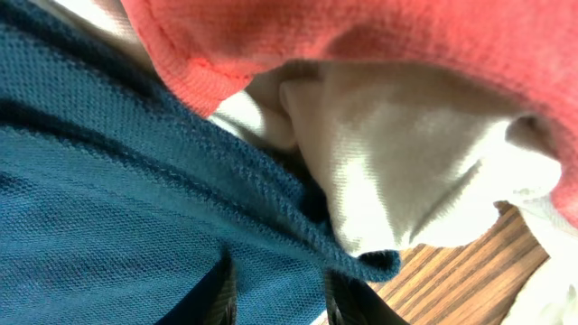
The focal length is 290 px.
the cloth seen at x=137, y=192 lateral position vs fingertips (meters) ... left 0.038
